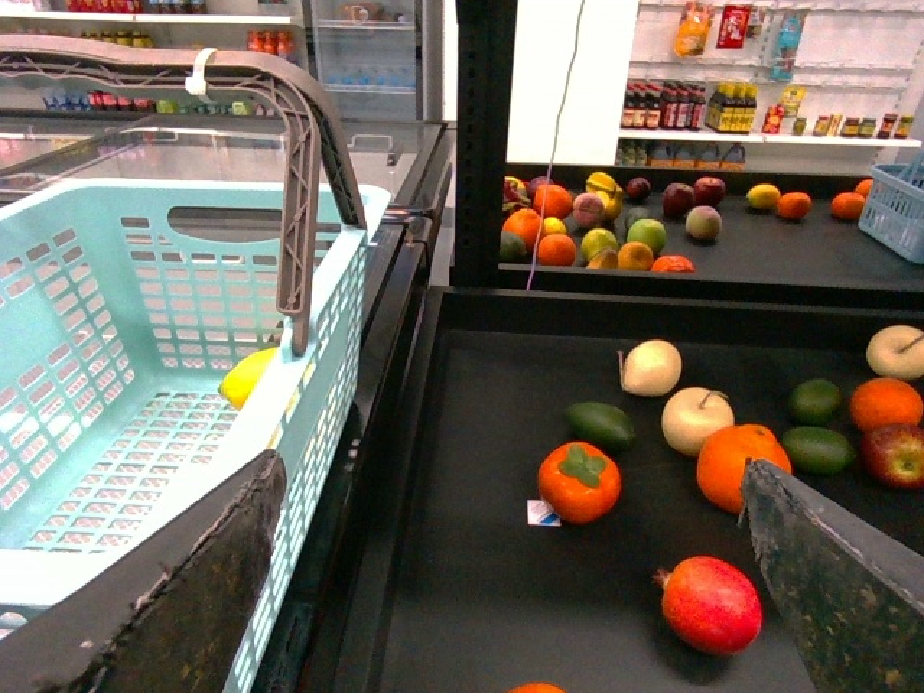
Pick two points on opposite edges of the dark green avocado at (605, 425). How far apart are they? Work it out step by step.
Real size ≈ 9.1 cm
Edges: (566, 408), (635, 439)
Size in pixels = √((635 − 566)² + (439 − 408)²) = 76 px
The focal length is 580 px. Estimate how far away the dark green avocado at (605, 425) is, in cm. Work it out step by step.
Distance from the camera = focal length × real size / size in pixels = 580 × 9.1 / 76 = 69.4 cm
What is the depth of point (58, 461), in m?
0.43
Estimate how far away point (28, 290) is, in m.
0.41
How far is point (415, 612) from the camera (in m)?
0.52
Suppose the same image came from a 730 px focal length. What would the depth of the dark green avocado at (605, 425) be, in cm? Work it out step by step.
Distance from the camera = focal length × real size / size in pixels = 730 × 9.1 / 76 = 87.4 cm
